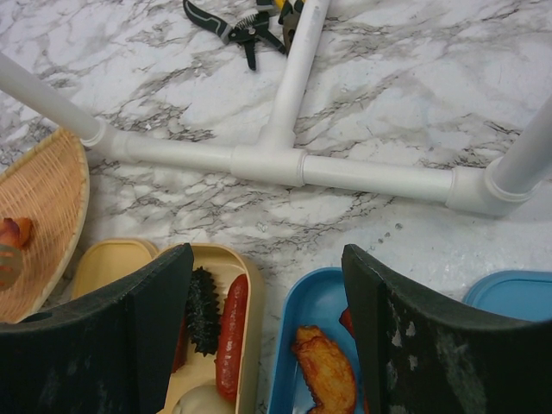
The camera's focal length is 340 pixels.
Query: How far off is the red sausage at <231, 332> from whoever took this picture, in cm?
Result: 26.4
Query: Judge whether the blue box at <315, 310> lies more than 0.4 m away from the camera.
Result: no
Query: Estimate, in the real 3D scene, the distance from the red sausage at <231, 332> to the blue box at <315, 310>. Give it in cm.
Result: 6.9
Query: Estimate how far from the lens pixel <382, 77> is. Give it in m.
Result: 0.325
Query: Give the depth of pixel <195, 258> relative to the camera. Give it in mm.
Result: 310
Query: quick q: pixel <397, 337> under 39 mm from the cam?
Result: no
